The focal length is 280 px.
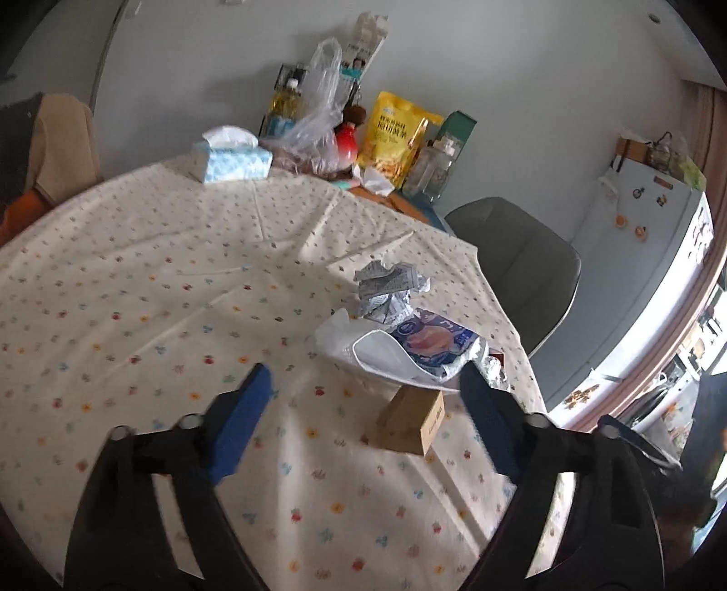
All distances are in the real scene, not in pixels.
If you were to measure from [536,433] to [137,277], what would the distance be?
290mm

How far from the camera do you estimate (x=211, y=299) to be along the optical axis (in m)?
0.213

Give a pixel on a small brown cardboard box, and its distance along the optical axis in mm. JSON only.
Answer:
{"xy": [411, 421], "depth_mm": 157}

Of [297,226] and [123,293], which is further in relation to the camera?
[297,226]

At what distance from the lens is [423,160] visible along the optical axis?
2.597 feet

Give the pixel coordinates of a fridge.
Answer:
[636, 255]

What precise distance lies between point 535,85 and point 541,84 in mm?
37

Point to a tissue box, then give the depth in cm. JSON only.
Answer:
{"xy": [231, 160], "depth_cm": 39.8}

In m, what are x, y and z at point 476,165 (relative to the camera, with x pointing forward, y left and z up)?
(0.947, -0.441, 0.488)

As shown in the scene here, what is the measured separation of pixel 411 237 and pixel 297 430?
435 millimetres

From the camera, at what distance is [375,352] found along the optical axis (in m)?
0.153

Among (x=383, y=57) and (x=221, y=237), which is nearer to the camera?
(x=221, y=237)

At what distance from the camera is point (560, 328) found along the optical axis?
1.017 meters

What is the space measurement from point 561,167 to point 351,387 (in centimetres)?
125.6

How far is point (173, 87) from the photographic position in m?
0.761

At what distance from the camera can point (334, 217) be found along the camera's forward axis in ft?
1.510

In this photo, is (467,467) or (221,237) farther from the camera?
(221,237)

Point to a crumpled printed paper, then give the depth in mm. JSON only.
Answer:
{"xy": [390, 285], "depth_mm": 248}

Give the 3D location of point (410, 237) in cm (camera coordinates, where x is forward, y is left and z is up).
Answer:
(52.7, -9.2, 10.4)

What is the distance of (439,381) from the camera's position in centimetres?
17.5

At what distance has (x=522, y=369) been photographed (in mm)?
312
